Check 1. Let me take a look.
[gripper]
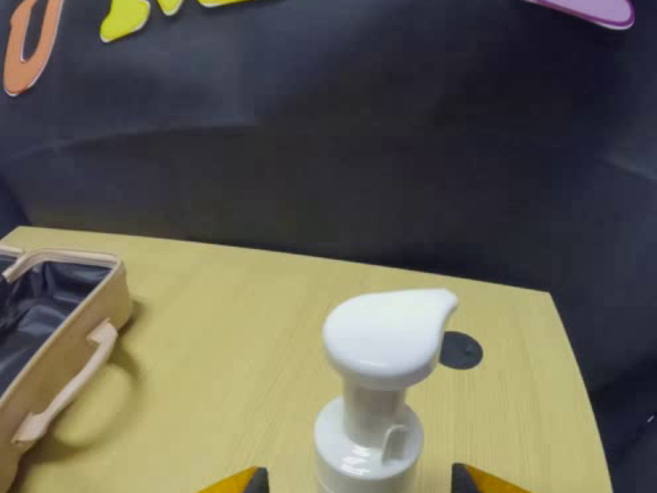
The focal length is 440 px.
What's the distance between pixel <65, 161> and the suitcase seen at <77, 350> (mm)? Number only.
433
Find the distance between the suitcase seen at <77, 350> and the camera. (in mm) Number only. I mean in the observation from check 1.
356
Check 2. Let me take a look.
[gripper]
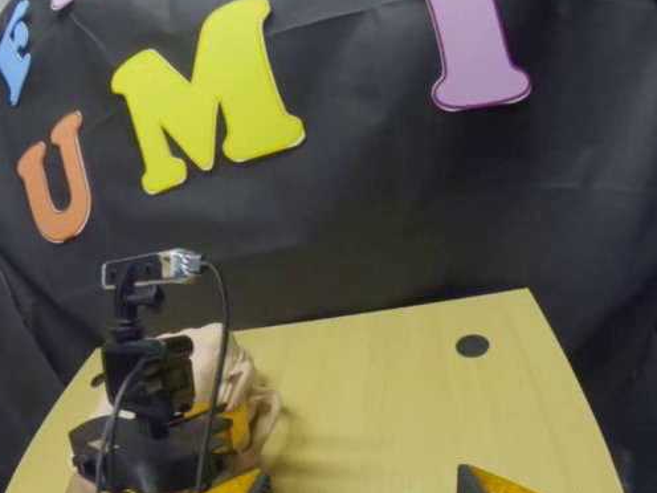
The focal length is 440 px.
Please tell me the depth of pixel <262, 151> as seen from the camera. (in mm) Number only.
729
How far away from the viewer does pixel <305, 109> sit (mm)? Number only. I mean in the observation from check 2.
692
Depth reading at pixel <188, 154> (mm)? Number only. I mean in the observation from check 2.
749
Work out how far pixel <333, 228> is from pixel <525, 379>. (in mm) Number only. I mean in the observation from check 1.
342
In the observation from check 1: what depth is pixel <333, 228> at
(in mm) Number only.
607
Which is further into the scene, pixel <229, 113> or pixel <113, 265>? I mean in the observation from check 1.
pixel <229, 113>
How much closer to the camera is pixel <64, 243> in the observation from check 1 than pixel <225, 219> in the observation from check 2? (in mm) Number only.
125
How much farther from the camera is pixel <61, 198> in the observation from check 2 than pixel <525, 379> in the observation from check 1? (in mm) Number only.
445
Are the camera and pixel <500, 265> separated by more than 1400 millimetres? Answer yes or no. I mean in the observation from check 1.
no
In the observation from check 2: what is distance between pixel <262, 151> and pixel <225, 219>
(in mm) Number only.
157
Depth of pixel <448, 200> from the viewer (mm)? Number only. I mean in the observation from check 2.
735
